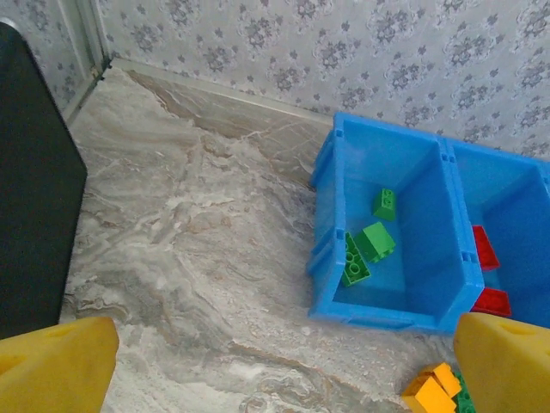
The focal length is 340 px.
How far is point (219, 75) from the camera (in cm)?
56.5
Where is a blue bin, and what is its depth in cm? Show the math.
Position in the image: (418, 290)
Opposite edges: (396, 330), (441, 137)
Size in pixels = sqrt((441 - 396)**2 + (330 - 137)**2) = 198 px
Physical size ~ 25.0 cm
Distance = focal length * physical size / size in pixels = 340 * 25.0 / 198 = 42.9 cm
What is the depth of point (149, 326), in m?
0.362
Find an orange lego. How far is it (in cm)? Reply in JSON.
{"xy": [442, 372], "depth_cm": 37.5}
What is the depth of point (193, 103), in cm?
53.0
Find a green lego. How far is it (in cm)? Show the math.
Position in the image: (375, 243)
Opposite edges: (365, 228), (384, 257)
Size in pixels = sqrt((384 - 365)**2 + (257 - 228)**2) = 35 px
Physical size ~ 4.5 cm
Distance = focal length * physical size / size in pixels = 340 * 4.5 / 35 = 43.7 cm
